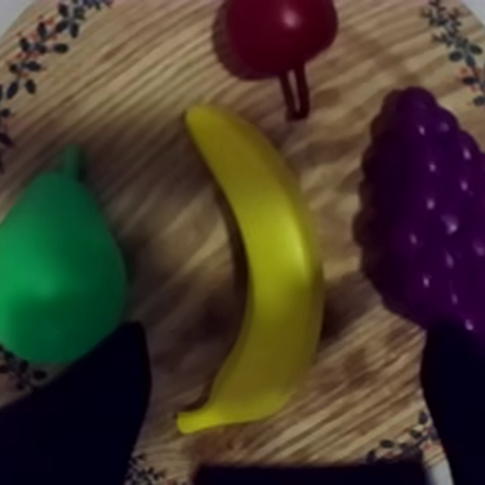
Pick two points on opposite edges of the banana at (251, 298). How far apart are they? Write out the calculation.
Actual span ≈ 13.6 cm
Edges: (248, 421), (257, 130)
Span in the image = √((257 − 248)² + (421 − 130)²) = 291 px
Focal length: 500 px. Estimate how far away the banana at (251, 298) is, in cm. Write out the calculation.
Depth = focal length × actual span ÷ span in the image = 500 × 13.6 ÷ 291 = 23.4 cm
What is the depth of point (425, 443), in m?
0.257
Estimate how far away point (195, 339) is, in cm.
24.6
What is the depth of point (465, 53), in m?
0.243
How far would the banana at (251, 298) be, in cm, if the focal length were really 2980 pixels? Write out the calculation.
Depth = focal length × actual span ÷ span in the image = 2980 × 13.6 ÷ 291 = 139.3 cm
